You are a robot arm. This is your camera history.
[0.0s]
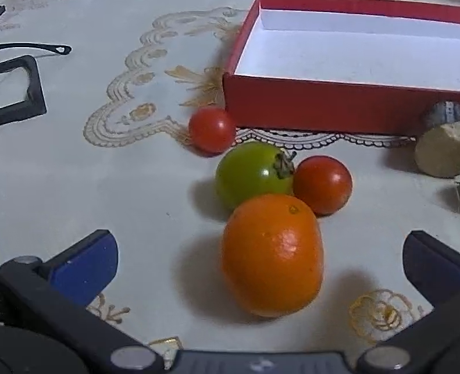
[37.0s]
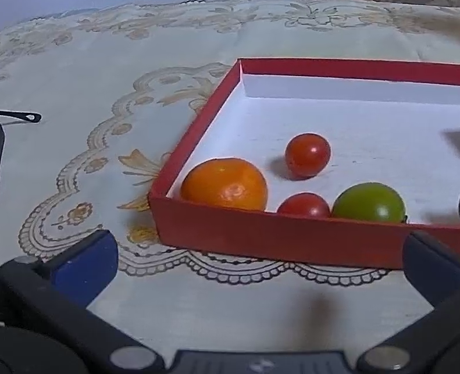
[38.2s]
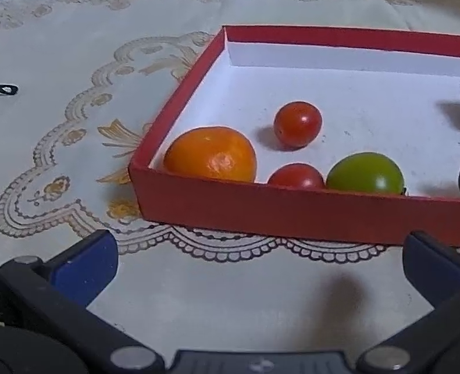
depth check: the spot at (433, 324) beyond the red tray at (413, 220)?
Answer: No
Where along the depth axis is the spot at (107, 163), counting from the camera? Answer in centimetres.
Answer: 25 cm
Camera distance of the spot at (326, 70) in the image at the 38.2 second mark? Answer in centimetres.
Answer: 33 cm
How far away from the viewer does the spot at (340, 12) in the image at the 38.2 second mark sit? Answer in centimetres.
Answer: 45 cm
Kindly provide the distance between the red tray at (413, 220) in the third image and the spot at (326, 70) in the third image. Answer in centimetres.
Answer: 19 cm
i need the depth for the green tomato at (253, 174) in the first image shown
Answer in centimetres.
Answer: 19 cm
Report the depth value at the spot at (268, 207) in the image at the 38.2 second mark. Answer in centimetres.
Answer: 19 cm
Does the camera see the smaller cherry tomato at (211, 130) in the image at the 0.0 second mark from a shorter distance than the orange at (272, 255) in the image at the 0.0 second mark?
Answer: No
